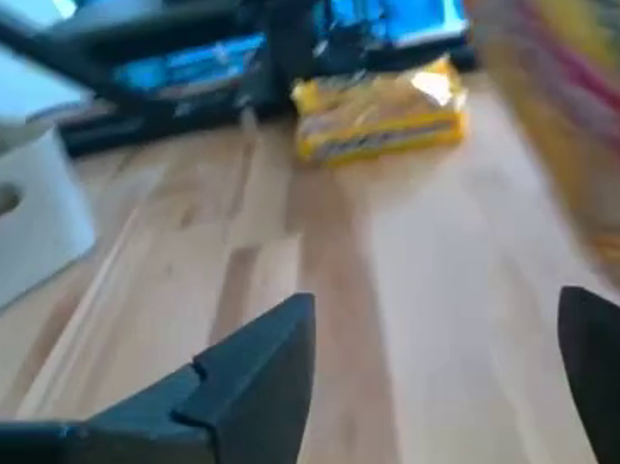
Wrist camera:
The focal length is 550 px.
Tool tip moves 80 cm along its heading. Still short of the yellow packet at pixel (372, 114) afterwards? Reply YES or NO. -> NO.
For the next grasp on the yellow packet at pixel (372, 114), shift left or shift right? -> The yellow packet at pixel (372, 114)? left.
